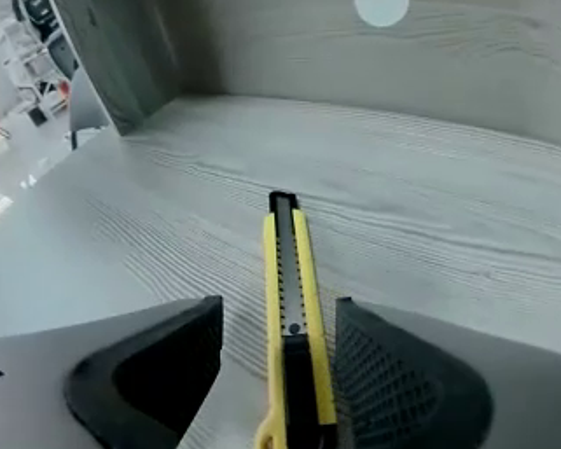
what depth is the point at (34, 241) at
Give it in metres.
0.218 metres
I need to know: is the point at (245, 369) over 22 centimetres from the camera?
no
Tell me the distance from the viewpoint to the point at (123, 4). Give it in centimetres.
23.3 centimetres
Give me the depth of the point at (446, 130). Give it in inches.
8.5 inches
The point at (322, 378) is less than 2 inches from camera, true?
no
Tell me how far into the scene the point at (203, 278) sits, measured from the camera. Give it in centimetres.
17.1 centimetres
